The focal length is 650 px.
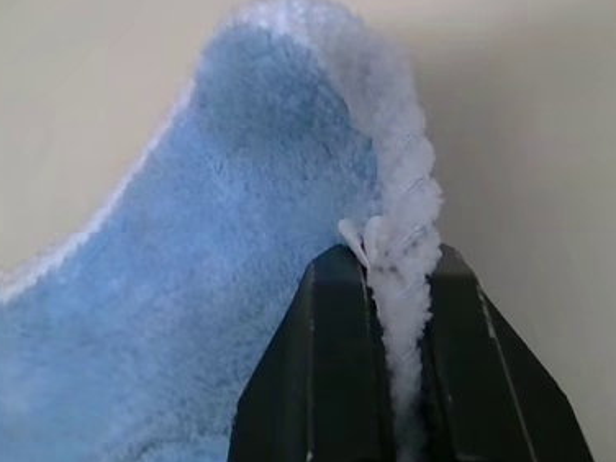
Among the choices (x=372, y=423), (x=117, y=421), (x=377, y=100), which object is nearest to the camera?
(x=372, y=423)

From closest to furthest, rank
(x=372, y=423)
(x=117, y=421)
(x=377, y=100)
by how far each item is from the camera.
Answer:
(x=372, y=423), (x=377, y=100), (x=117, y=421)

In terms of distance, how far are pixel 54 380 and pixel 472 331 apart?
98 mm

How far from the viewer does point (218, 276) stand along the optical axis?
11.2cm

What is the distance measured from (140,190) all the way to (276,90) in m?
0.043

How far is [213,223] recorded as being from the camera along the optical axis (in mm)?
112

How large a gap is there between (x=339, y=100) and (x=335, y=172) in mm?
11

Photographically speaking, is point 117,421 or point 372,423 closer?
point 372,423

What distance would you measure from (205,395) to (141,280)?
27 mm

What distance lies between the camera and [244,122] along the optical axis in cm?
10.1

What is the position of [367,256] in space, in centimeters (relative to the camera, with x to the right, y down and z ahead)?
(0.7, 0.3, 7.5)

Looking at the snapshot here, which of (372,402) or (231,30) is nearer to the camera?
(372,402)

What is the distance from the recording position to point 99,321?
129 mm

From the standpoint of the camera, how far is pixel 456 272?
0.244 feet

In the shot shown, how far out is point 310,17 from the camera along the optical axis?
0.280ft

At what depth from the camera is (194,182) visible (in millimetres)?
113

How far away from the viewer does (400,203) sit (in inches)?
3.05

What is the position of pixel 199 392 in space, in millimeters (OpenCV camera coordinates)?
(-18, 27, 110)

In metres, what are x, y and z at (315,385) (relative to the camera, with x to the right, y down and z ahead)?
(0.001, 0.015, 0.063)

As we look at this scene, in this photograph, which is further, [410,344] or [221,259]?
[221,259]

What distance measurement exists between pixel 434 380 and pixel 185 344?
0.060 m

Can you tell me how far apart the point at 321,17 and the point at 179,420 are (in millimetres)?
70

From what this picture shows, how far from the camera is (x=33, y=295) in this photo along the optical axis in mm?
144
